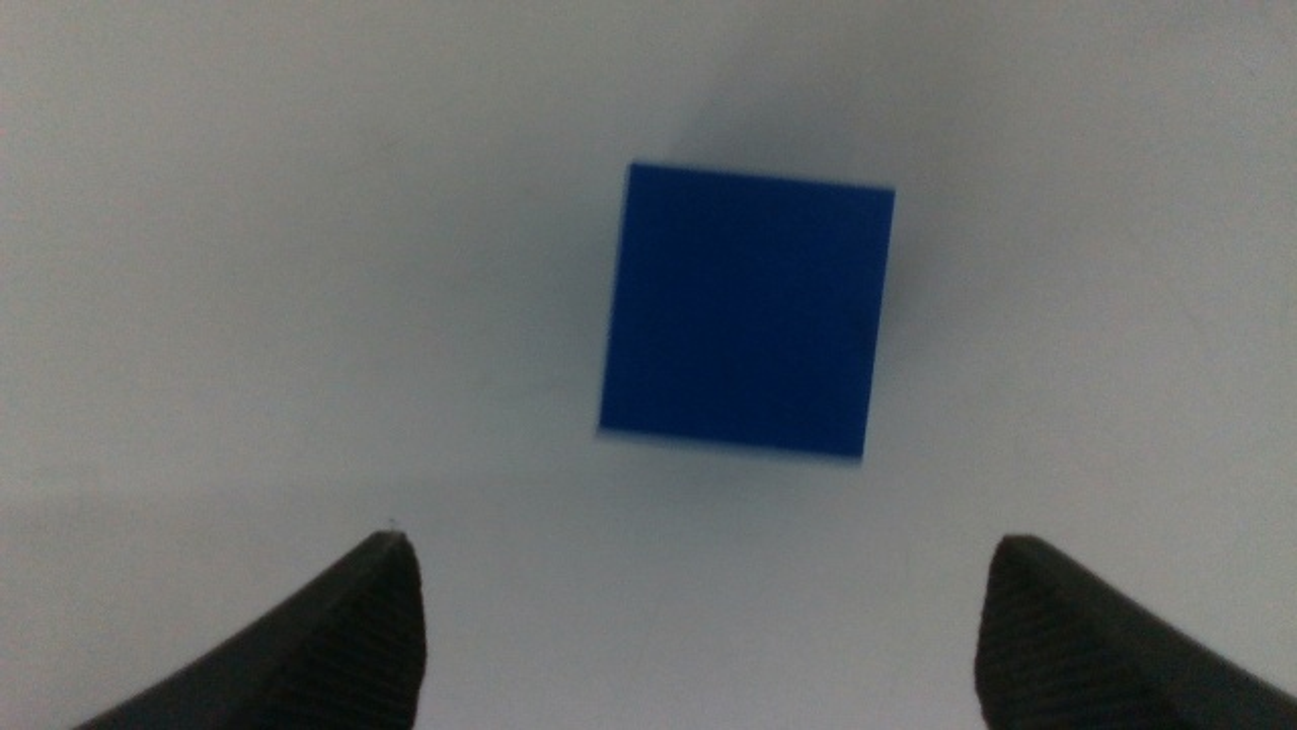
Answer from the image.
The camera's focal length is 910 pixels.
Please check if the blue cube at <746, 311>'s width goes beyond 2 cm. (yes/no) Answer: Yes.
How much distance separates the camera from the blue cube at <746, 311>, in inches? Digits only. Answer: 6.5
